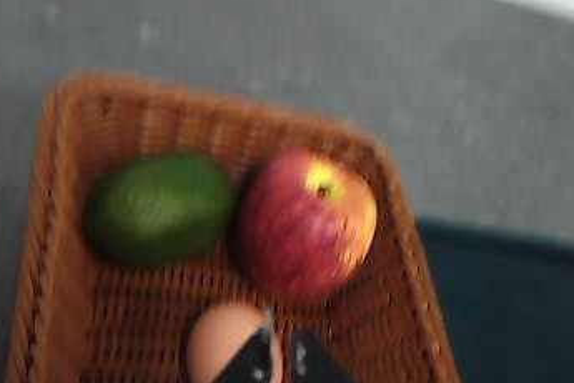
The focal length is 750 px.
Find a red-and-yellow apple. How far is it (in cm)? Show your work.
Location: (306, 213)
Edges: (271, 293), (336, 163)
Span in the image = √((336 − 271)² + (293 − 163)²) = 145 px
Real span ≈ 7.7 cm
Depth = focal length × real span / span in the image = 750 × 7.7 / 145 = 39.8 cm
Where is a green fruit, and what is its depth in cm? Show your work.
Location: (158, 210)
Edges: (85, 233), (233, 187)
Span in the image = √((233 − 85)² + (233 − 187)²) = 155 px
Real span ≈ 7.6 cm
Depth = focal length × real span / span in the image = 750 × 7.6 / 155 = 36.8 cm
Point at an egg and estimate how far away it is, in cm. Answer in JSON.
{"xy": [225, 323], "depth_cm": 34.6}
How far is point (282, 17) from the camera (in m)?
0.61
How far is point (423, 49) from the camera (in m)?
0.66
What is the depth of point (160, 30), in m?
0.54
